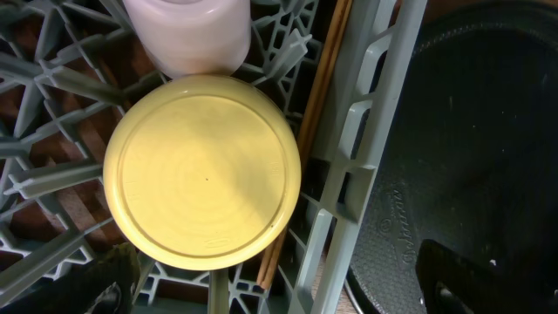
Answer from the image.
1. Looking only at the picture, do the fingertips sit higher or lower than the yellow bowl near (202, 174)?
lower
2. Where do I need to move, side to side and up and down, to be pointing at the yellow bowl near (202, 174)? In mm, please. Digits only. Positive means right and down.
(-37, -4)
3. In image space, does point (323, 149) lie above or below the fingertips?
above
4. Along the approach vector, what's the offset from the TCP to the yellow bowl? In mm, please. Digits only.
50
